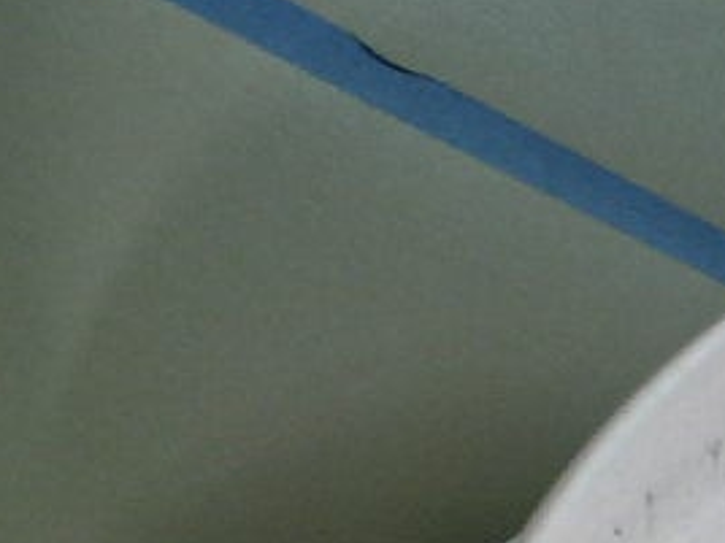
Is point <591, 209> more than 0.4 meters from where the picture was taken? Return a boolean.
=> false
